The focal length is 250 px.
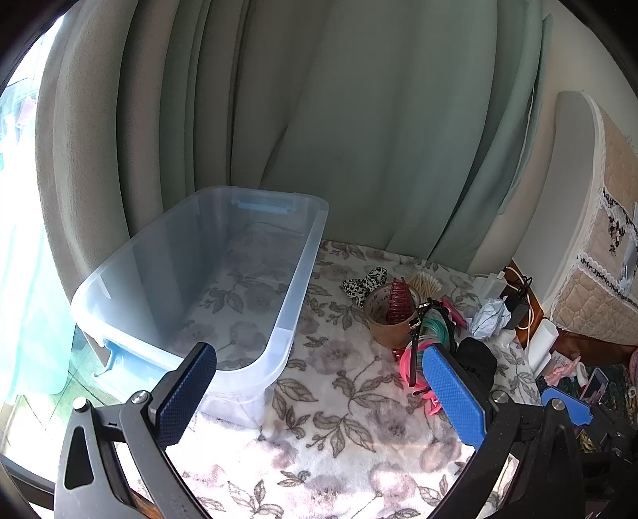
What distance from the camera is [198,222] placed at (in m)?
0.338

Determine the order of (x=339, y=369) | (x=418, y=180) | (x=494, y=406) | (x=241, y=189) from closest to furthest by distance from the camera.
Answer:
1. (x=494, y=406)
2. (x=339, y=369)
3. (x=241, y=189)
4. (x=418, y=180)

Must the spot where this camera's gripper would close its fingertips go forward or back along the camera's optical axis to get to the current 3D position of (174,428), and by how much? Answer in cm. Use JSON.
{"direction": "back", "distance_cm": 6.9}

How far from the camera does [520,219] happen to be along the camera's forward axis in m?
0.414

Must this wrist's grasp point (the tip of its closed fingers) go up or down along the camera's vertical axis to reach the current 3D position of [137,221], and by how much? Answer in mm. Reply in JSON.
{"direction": "up", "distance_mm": 98}

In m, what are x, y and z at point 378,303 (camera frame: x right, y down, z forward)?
(0.095, 0.044, 0.368)

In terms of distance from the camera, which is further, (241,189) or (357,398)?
(241,189)

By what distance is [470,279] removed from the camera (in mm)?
525

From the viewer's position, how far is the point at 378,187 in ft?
1.456

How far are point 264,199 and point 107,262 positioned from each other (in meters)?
0.240

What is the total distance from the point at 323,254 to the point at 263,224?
0.576ft

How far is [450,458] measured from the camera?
0.206m

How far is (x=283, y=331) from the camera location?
15.5 cm

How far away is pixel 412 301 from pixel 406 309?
0.015 m

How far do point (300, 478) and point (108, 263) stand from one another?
0.965 feet

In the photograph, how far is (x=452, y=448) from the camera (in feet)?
0.710

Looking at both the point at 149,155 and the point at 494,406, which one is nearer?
the point at 494,406

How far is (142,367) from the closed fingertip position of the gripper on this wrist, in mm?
140

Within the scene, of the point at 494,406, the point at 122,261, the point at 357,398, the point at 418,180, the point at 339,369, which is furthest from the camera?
the point at 418,180

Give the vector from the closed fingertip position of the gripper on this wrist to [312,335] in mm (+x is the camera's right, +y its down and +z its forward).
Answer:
(-7, 55, 221)

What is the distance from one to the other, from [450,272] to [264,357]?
53.6cm

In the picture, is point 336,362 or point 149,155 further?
point 336,362

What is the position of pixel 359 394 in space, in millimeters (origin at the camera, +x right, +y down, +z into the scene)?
(53, 152, 282)

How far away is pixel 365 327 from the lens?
0.374 meters

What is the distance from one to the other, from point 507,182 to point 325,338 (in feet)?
1.537

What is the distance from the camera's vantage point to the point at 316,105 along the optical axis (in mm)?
345

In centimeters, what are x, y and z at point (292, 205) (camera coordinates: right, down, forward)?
(-3.6, -10.2, 35.1)
